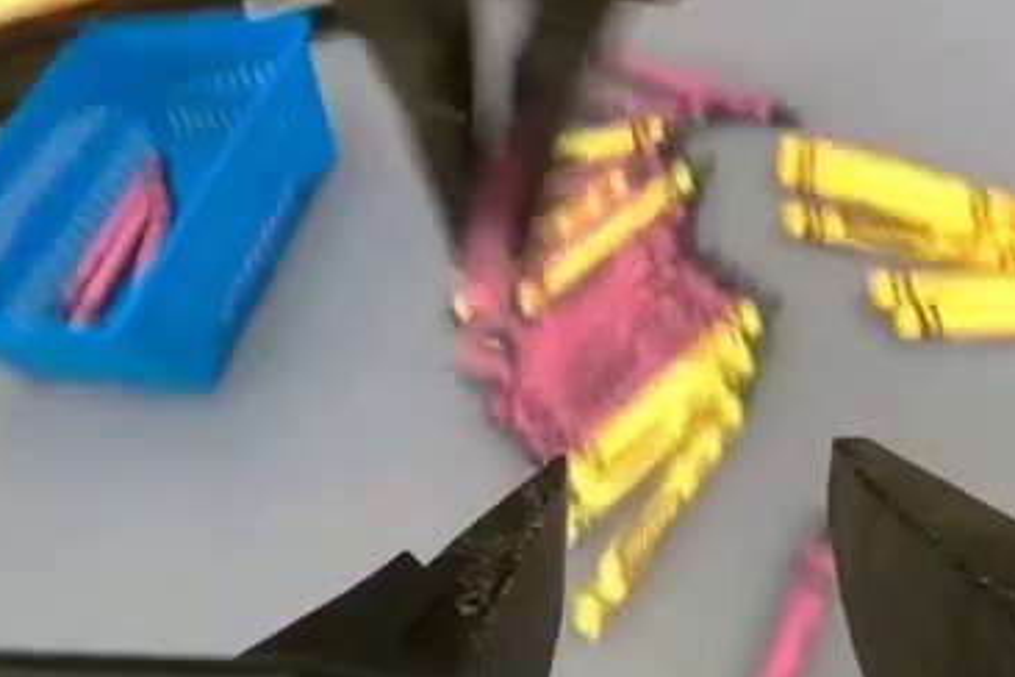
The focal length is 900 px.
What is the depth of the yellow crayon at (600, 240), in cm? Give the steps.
Physical span: about 7.8 cm
Opposite edges: (518, 305), (689, 172)
Span in pixels = sqrt((689 - 518)^2 + (305 - 172)^2) = 217 px
Depth = focal length * physical span / span in pixels = 900 * 7.8 / 217 = 32.4 cm
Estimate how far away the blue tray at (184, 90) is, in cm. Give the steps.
Physical span: about 12.0 cm
Opposite edges: (5, 126), (272, 268)
Span in pixels = sqrt((272 - 5)^2 + (268 - 126)^2) = 302 px
Depth = focal length * physical span / span in pixels = 900 * 12.0 / 302 = 35.8 cm
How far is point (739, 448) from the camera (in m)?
0.259
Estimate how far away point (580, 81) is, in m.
0.182
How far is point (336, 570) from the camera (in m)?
0.264
